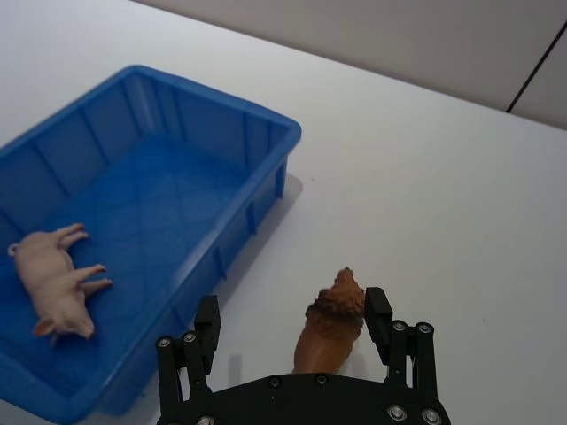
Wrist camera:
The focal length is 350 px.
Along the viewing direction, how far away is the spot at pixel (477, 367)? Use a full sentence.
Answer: Measured from the camera, the spot at pixel (477, 367) is 0.241 m away.
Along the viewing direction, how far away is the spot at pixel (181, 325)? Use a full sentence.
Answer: Measured from the camera, the spot at pixel (181, 325) is 0.230 m away.
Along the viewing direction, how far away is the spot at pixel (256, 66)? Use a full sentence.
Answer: Measured from the camera, the spot at pixel (256, 66) is 0.457 m away.
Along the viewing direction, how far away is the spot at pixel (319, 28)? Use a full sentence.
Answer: Measured from the camera, the spot at pixel (319, 28) is 0.462 m away.
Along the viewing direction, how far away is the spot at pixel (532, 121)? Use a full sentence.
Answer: Measured from the camera, the spot at pixel (532, 121) is 0.407 m away.
